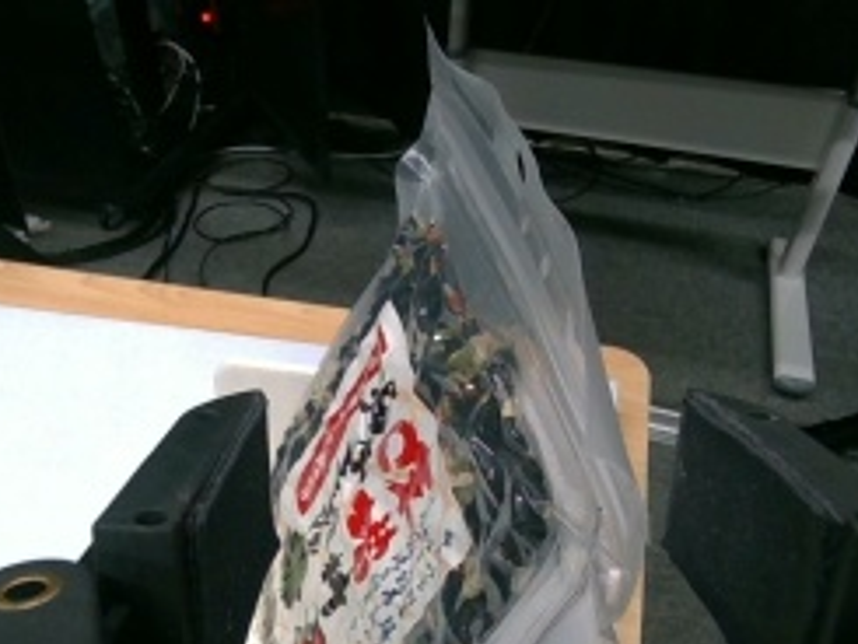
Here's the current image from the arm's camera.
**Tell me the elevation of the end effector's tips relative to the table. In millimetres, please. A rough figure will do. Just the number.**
217

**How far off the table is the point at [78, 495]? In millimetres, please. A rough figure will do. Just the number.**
0

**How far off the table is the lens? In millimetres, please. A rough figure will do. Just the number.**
303

